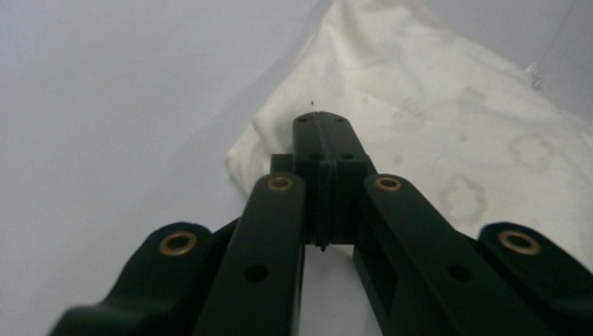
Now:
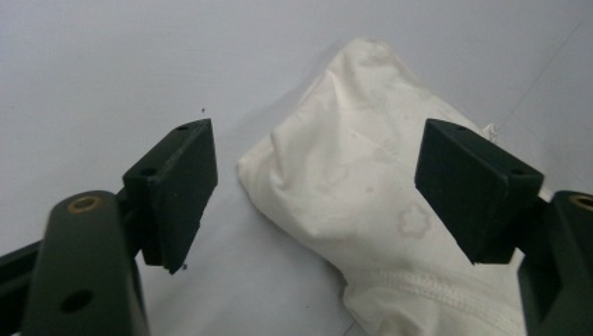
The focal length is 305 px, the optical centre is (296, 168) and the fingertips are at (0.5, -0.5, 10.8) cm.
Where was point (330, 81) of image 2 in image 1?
[328, 37]
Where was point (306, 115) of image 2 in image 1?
[295, 87]
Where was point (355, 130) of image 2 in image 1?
[366, 93]
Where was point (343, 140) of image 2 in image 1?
[352, 108]
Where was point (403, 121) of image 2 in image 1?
[425, 72]
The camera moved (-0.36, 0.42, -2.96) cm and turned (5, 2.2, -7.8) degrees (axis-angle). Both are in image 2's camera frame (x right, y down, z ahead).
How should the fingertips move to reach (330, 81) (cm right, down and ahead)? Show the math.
Match in image 1: (328, 37)
Lens distortion: small
Corrected for the turn = (328, 37) rotated by (-5, -2.2, 7.8) degrees = (330, 72)
Shift in y = 72 − 81 = -9 px, too small to triangulate
Depth by eye ≈ 18.5 cm
Right of the camera = (x − centre x) × depth / focal length = (330 − 296) × 18.5 / 305 = 2.1 cm
Down from the camera = (y − centre y) × depth / focal length = (81 − 168) × 18.5 / 305 = -5.3 cm
From the fingertips = (right, down, depth) − fingertips = (2.1, -5.3, 18.5) − (0.5, -0.5, 10.8) = (1.6, -4.8, 7.7) cm
Is that point where the fingertips would close? no
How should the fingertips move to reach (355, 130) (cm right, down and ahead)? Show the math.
Match in image 1: (366, 93)
Lens distortion: small
Corrected for the turn = (366, 93) rotated by (-5, -2.2, 7.8) degrees = (360, 130)
Shift in x = 360 − 355 = 5 px, too small to triangulate
Depth by eye ≈ 17.3 cm
Right of the camera = (x − centre x) × depth / focal length = (355 − 296) × 17.3 / 305 = 3.3 cm
Down from the camera = (y − centre y) × depth / focal length = (130 − 168) × 17.3 / 305 = -2.2 cm
From the fingertips = (right, down, depth) − fingertips = (3.3, -2.2, 17.3) − (0.5, -0.5, 10.8) = (2.8, -1.7, 6.5) cm
Is that point where the fingertips would close? no
